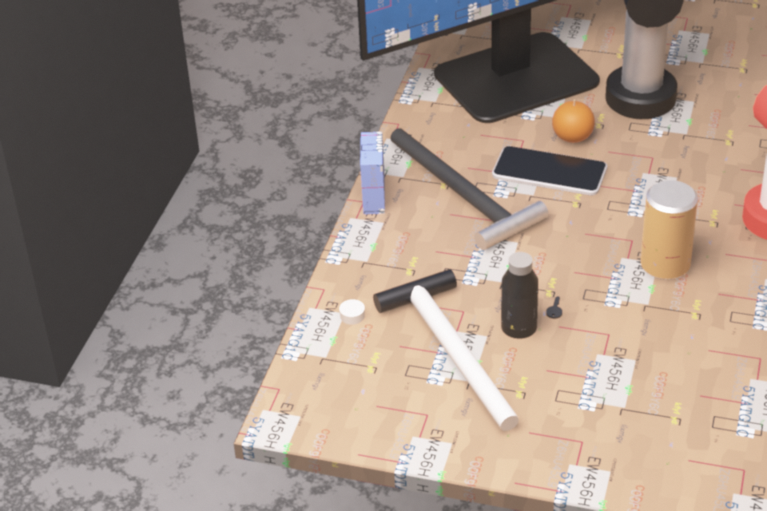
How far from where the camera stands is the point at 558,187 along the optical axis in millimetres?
2299

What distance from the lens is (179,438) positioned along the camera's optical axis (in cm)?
320.3

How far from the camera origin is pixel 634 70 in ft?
7.852

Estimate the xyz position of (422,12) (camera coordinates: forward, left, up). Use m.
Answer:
(2.348, -0.056, 0.352)

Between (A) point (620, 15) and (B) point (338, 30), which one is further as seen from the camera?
(B) point (338, 30)

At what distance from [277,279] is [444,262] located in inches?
54.92

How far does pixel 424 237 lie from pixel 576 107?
0.317 m

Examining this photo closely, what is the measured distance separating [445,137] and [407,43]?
15.1cm

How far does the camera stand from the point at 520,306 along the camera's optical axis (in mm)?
2039

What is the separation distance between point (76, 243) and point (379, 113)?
0.996 metres

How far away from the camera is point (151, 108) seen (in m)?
3.575

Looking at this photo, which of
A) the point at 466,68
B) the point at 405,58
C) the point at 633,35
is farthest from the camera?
the point at 405,58

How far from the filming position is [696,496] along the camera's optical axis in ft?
6.125

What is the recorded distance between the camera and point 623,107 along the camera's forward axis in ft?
7.928

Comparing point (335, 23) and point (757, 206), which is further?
point (335, 23)

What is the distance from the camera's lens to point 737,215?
2.245m

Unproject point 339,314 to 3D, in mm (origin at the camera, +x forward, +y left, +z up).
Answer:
(2124, 57, -77)
